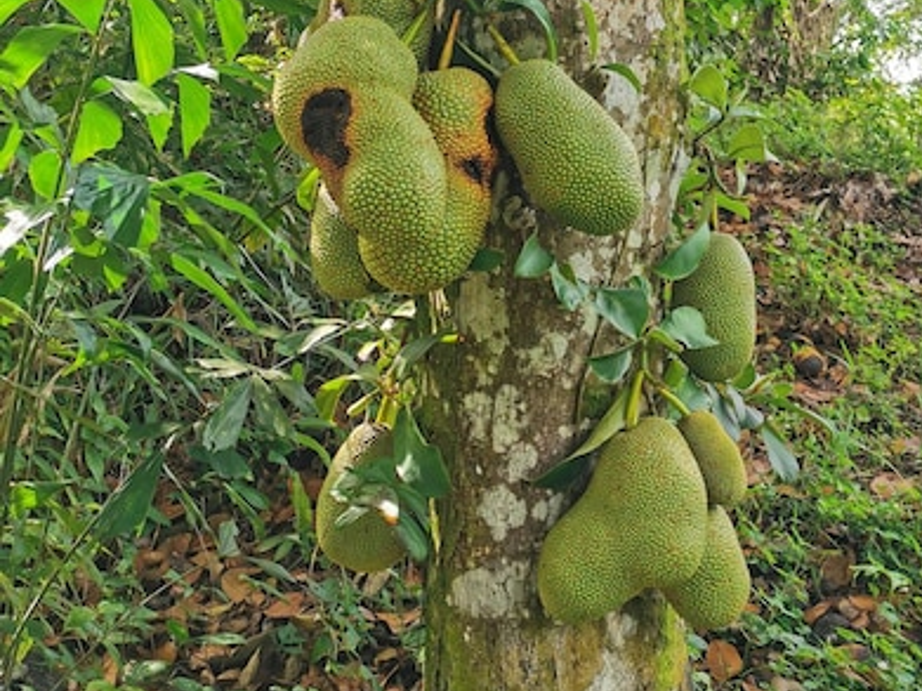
### Tell me the actual length of the green jackfruit at column 626, row 527. I need it in meters. A rough figure will do.
about 0.3 m

### In this picture, how far from the camera is the green jackfruit at column 626, row 527? I need it in meters. A rough figure will do.
about 2.0 m

### narrower than 0.11 m, the green jackfruit at column 626, row 527?
no

